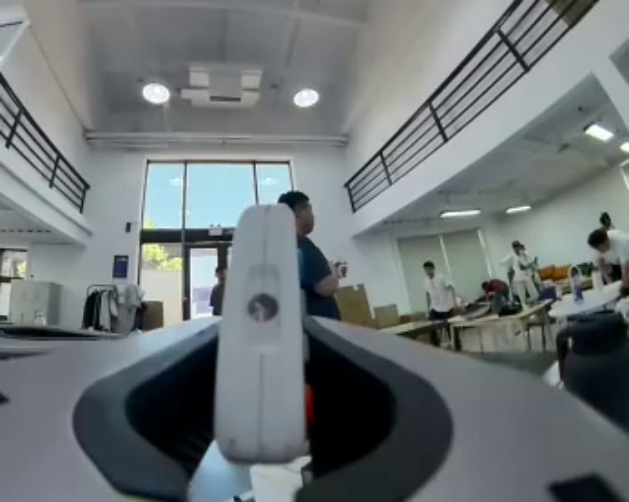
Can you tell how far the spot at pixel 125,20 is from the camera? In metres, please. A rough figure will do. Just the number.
2.7
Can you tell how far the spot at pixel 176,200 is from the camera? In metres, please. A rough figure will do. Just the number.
5.0
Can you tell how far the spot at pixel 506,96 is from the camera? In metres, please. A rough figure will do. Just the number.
2.5
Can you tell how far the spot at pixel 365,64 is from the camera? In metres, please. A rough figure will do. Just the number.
4.6
